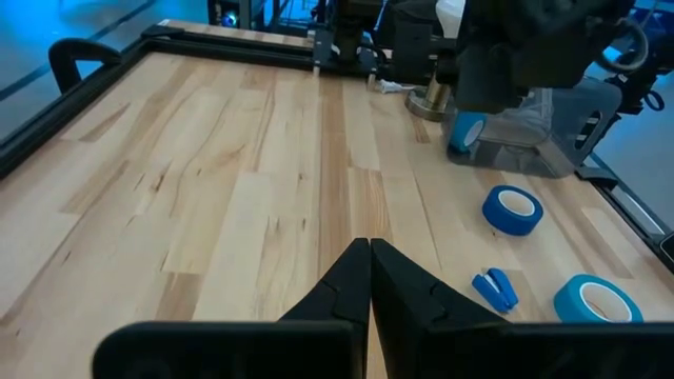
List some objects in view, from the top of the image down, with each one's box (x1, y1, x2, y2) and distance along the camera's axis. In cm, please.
1. clear plastic bin: [442, 78, 621, 178], 46.2 cm
2. dark blue tape roll: [450, 112, 487, 153], 44.8 cm
3. dark blue tape roll: [482, 185, 543, 236], 39.3 cm
4. blue stapler: [472, 268, 518, 313], 31.3 cm
5. teal tape roll: [554, 274, 643, 323], 30.8 cm
6. dark blue tape roll: [554, 274, 643, 323], 30.3 cm

